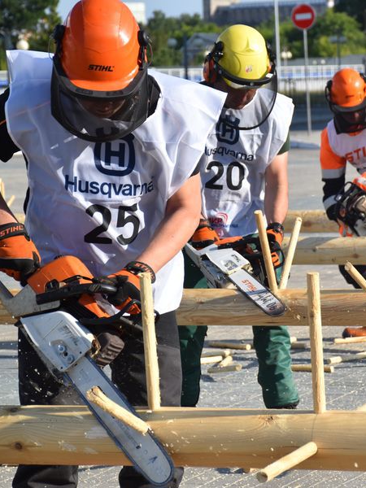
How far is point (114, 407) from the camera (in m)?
5.617
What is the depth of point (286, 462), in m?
5.477
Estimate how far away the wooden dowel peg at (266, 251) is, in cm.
878.1
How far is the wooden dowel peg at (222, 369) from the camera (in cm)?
1263.3
